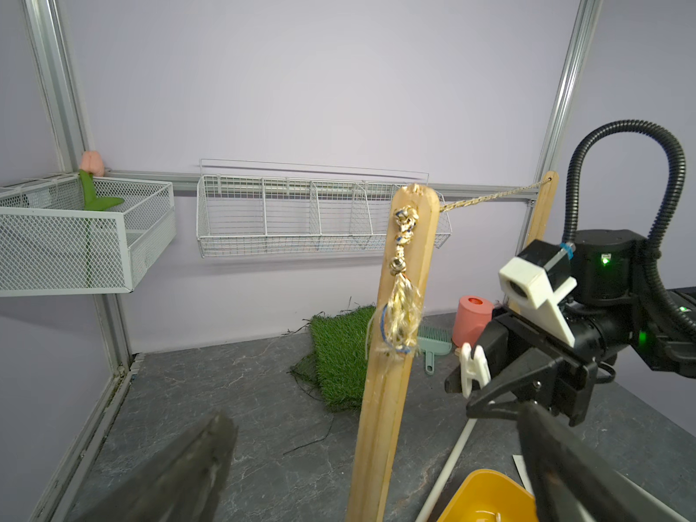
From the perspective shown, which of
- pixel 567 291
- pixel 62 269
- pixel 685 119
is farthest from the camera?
pixel 685 119

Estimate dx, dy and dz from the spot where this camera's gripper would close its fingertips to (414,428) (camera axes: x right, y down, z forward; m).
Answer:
(0.124, 0.256, 0.473)

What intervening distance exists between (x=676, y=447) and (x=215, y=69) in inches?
46.19

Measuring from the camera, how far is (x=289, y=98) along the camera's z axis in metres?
0.655

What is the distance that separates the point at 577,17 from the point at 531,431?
1.122 meters

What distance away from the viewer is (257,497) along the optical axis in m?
0.454

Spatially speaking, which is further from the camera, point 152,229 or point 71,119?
point 71,119

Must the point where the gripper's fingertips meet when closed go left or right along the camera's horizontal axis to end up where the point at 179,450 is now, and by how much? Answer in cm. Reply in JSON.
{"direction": "left", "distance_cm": 5.1}

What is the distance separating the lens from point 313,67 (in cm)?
64.7

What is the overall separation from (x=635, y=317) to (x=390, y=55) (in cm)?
67.7

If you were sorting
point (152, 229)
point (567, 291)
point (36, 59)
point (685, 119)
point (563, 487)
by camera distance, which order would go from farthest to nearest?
1. point (685, 119)
2. point (36, 59)
3. point (152, 229)
4. point (567, 291)
5. point (563, 487)

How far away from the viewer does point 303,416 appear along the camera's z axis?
0.584m

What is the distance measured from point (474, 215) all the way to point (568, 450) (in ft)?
3.004

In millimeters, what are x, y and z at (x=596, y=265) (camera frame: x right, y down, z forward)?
(216, 4, 240)

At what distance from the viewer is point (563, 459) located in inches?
2.60

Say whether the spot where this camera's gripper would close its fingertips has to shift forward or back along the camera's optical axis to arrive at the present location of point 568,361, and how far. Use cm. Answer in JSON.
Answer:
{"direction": "forward", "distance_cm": 12.9}

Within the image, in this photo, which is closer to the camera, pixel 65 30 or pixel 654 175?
pixel 65 30

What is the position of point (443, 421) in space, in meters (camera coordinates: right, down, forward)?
(0.195, 0.304, 0.586)

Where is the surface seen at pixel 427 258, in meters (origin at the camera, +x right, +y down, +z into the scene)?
(0.040, -0.001, 0.143)

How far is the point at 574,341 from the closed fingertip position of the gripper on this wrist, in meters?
0.229

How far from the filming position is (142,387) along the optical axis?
63.7cm

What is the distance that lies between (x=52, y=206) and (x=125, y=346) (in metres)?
0.350

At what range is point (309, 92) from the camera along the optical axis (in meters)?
0.661

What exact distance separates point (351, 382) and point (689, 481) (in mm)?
631

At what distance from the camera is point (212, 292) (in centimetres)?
75.8

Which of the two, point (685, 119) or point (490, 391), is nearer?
point (490, 391)

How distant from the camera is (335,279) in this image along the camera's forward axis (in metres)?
0.839
